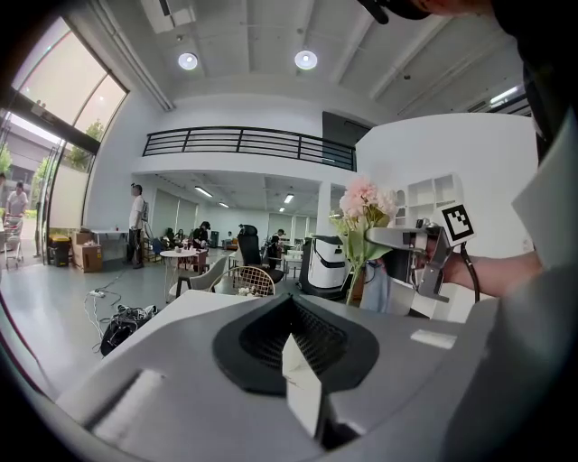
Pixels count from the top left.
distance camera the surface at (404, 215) About 164 centimetres
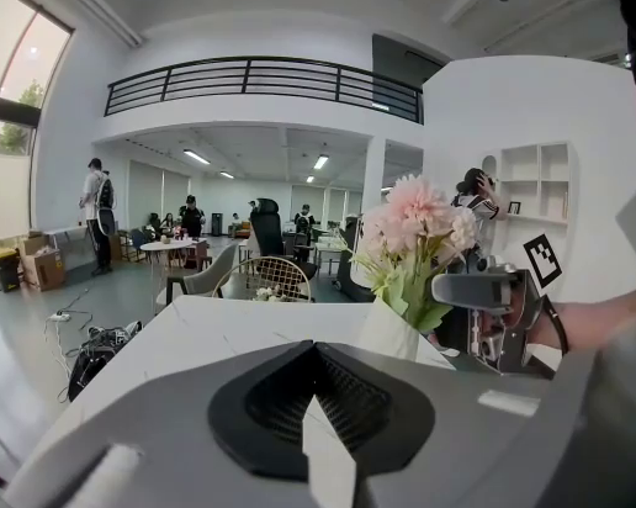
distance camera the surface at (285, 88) About 242 centimetres
